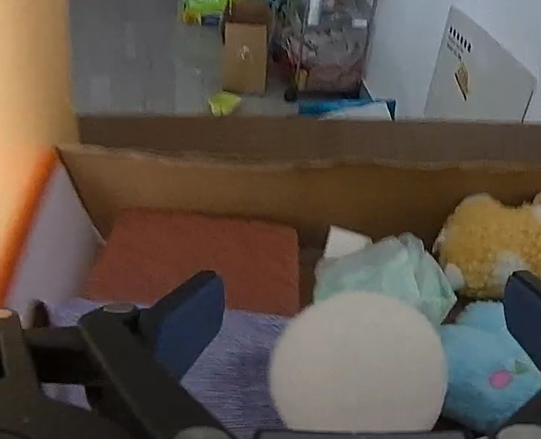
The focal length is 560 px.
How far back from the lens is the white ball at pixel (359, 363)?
18.3 cm.

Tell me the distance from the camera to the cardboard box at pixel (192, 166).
28.8 cm.

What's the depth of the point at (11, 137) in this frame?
25.0 cm.

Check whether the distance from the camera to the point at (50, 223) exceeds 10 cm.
Yes.

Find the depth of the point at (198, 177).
29.1 cm.

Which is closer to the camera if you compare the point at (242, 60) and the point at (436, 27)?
The point at (436, 27).

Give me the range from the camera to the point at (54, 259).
24.3 cm.

